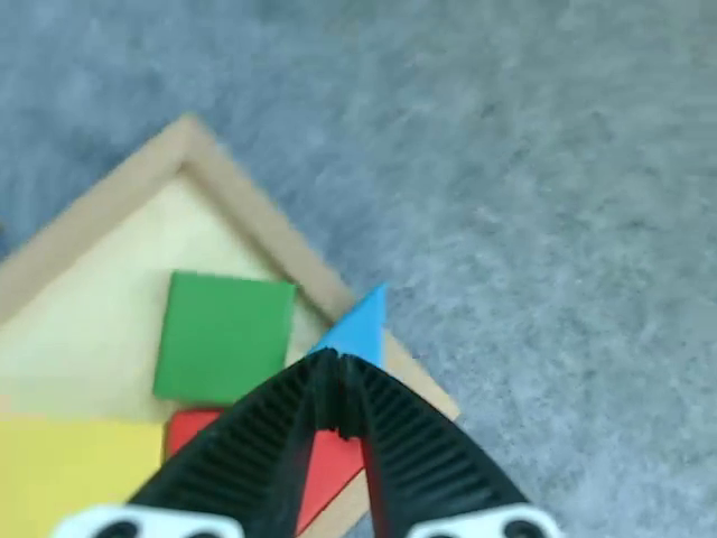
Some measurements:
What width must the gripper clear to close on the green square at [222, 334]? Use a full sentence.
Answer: The span of the green square at [222, 334] from edge to edge is 3.4cm.
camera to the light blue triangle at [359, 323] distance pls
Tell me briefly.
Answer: The depth at the light blue triangle at [359, 323] is 14.0cm.
